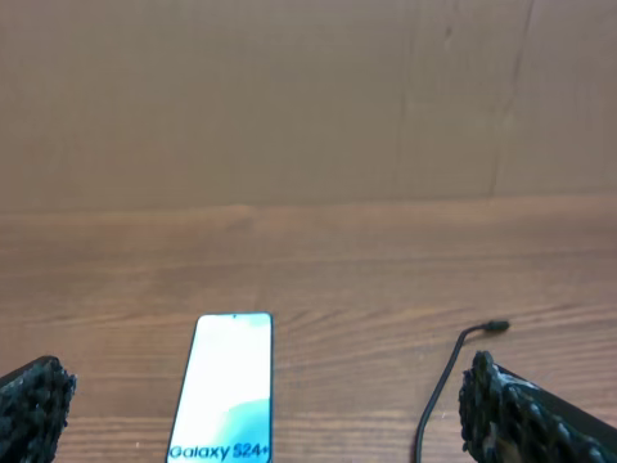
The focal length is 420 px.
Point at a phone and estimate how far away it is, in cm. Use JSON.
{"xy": [223, 425], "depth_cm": 31.0}
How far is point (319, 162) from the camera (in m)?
0.621
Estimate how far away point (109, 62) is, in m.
0.562
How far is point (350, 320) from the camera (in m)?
0.413
